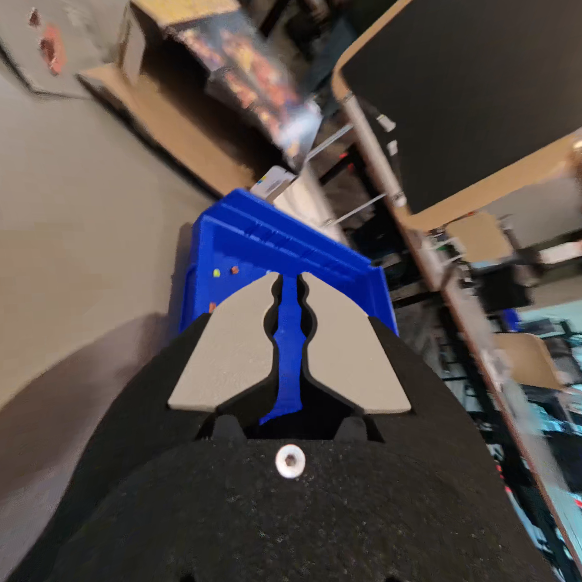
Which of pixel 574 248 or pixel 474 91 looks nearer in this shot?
pixel 474 91

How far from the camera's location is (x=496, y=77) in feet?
1.16

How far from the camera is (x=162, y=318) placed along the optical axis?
0.25 m

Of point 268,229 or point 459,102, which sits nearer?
point 268,229

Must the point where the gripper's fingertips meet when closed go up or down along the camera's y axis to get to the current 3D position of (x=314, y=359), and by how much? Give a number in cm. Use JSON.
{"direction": "down", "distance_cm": 3.0}

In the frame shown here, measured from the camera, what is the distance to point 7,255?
18.8 centimetres

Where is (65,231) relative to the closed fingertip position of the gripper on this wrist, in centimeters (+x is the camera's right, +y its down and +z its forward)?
(-20.0, -4.4, 7.4)

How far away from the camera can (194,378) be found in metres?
0.07

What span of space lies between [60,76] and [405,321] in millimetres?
2964

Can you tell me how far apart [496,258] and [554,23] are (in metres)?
1.51

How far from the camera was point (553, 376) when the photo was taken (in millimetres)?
1346

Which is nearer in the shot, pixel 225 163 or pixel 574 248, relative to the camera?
pixel 225 163

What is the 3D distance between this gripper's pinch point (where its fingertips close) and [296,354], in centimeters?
23.2

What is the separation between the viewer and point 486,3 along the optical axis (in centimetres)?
34.4

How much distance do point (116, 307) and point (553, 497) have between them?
2492mm

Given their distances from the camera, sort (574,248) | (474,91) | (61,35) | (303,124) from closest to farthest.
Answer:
(61,35), (474,91), (303,124), (574,248)

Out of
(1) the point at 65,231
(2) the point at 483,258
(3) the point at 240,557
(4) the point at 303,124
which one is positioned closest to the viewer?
(3) the point at 240,557

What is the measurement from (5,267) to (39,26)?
25.8 cm

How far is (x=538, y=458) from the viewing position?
5.174 feet

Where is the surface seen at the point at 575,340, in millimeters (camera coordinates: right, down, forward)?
(5205, 906, 4463)

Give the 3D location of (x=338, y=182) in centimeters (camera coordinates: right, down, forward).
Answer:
(52.2, -119.6, 270.3)

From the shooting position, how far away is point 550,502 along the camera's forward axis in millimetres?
1428

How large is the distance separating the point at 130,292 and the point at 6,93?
21.0 centimetres

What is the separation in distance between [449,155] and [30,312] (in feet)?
1.78

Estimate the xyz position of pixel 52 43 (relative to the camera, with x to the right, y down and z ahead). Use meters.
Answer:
(-0.248, -0.258, 0.254)

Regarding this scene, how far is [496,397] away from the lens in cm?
142.3

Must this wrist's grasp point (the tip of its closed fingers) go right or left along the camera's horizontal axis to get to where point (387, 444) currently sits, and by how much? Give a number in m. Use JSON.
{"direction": "right", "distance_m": 0.023}
